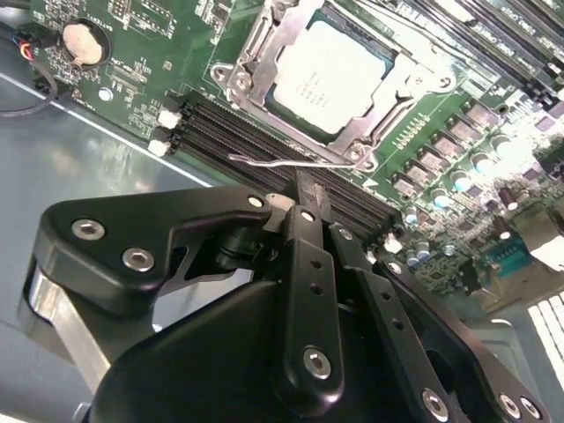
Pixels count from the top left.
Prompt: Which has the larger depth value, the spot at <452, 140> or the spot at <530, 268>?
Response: The spot at <530, 268>.

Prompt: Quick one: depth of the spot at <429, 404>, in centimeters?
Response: 6.5 centimetres.

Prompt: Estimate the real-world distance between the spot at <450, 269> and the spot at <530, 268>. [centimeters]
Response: 4.7 centimetres.

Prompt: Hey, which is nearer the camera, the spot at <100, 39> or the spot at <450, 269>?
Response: The spot at <100, 39>.

